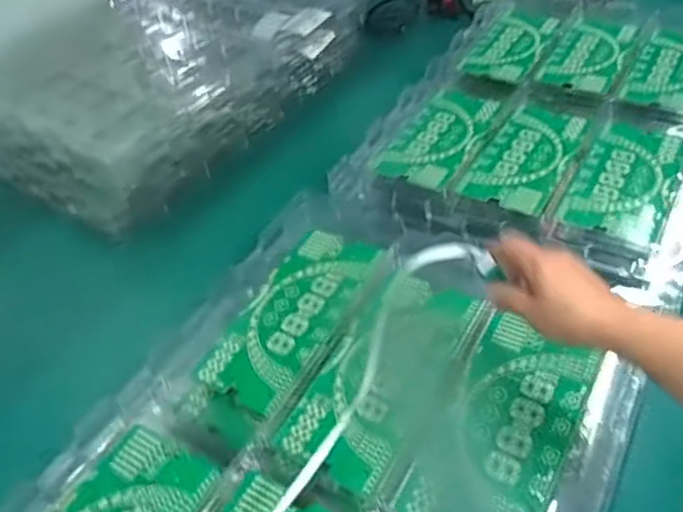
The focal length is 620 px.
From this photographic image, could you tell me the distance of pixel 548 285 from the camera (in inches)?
18.97

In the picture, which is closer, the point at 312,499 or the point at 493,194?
the point at 312,499

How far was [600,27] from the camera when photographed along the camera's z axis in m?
1.01

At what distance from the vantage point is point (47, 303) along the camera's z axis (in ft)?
4.22

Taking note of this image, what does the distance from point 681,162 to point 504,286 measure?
41.5cm

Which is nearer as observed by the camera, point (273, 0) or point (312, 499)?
point (312, 499)

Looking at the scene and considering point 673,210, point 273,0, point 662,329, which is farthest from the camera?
point 273,0

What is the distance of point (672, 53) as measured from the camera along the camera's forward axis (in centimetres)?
92.7

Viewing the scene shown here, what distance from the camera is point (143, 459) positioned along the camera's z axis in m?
0.59

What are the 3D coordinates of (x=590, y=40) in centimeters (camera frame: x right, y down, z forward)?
(40.5, -35.1, 98.9)

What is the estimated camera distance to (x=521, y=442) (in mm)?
553

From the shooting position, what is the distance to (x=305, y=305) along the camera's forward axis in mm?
700

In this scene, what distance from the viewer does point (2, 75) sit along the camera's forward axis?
0.94 metres

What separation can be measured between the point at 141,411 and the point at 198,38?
0.72 m

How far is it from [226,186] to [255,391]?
497 mm

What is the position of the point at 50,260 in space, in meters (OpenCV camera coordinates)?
(-0.601, 0.009, 1.292)

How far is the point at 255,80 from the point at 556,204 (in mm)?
550

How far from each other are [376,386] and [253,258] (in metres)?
0.24

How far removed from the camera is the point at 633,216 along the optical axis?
2.354ft

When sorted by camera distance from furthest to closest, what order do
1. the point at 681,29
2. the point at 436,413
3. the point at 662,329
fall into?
the point at 681,29 → the point at 436,413 → the point at 662,329

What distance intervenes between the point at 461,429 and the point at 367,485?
0.10 m

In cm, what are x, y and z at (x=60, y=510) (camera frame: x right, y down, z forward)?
(-24.9, 22.6, 56.0)
